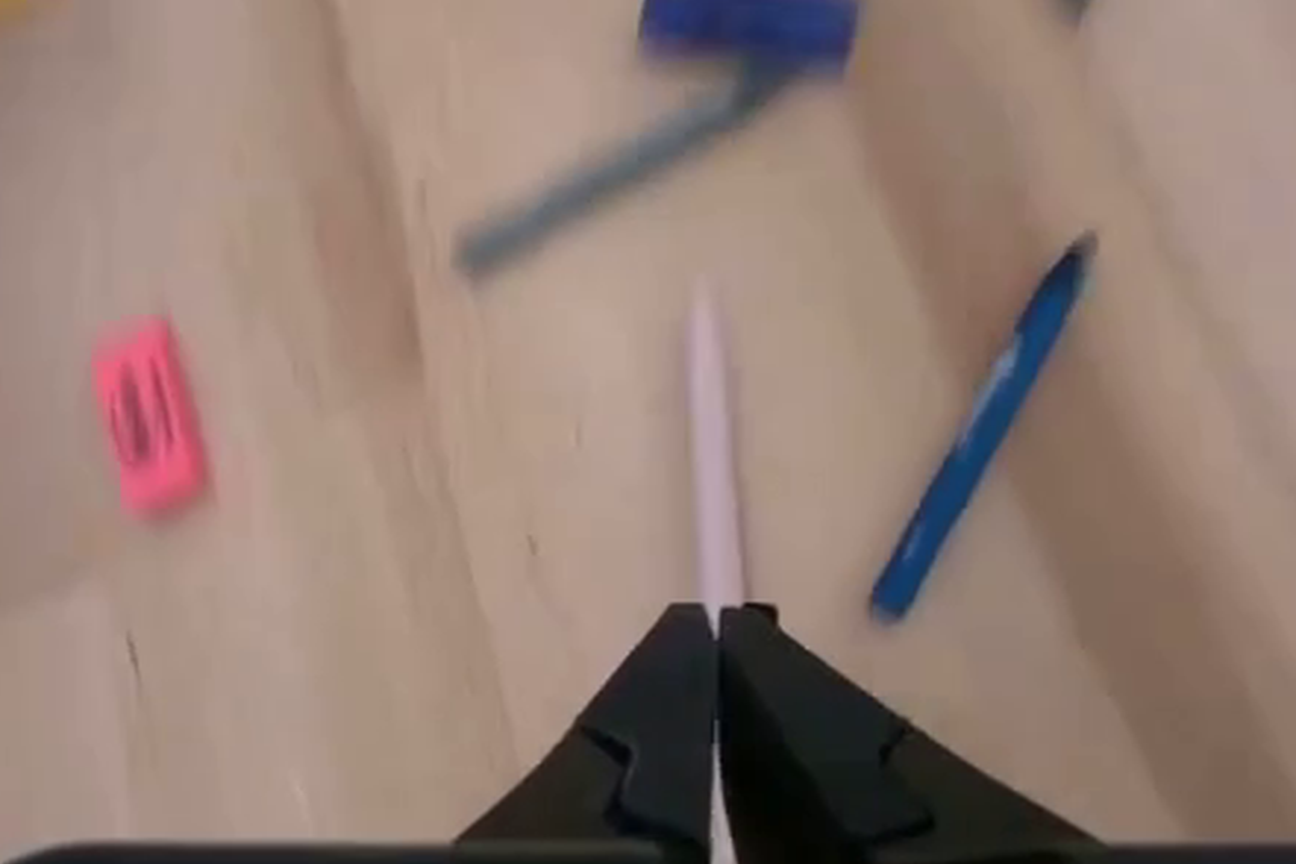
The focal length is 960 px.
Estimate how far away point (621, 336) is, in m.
0.217
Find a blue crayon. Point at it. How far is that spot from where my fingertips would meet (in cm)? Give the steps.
Where the fingertips would meet: at (722, 644), depth ≈ 10.9 cm
Blue crayon: at (1038, 324), depth ≈ 19.1 cm
Forward = object depth - fingertip depth = 19.1 - 10.9 = 8.2 cm
Right of the fingertips ≈ 7.1 cm
Down from the fingertips ≈ -5.0 cm
Straight-line distance = √(forward² + right² + down²) = √(8.2² + 7.1² + (-5.0)²) = 11.9 cm
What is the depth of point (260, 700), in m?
0.216
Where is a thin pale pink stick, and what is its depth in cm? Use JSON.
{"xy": [718, 515], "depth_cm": 20.1}
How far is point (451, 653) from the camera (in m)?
0.208
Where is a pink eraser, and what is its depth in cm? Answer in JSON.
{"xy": [145, 395], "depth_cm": 23.5}
